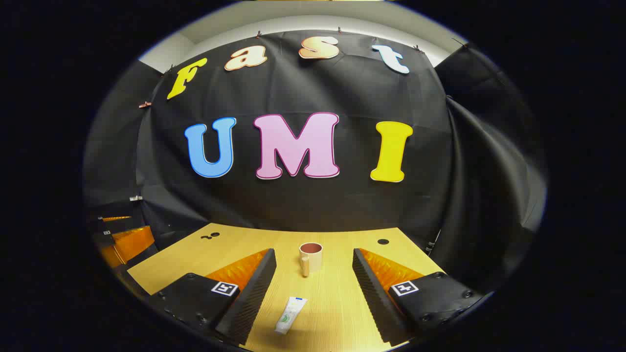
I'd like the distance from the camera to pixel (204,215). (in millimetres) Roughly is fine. 778 mm
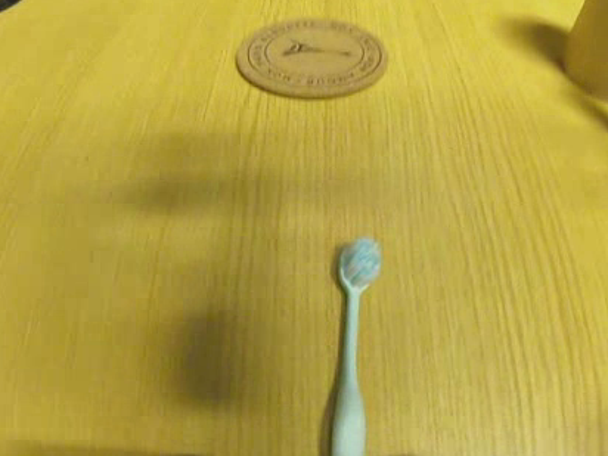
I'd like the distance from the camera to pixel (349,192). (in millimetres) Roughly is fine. 212 mm
